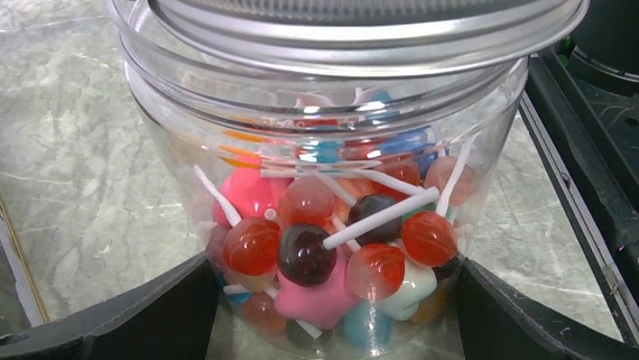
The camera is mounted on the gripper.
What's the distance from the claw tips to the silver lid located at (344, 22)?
about 10.2 centimeters

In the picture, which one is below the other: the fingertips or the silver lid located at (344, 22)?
the fingertips

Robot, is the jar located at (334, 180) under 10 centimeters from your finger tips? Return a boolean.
true

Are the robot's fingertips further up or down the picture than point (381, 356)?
up

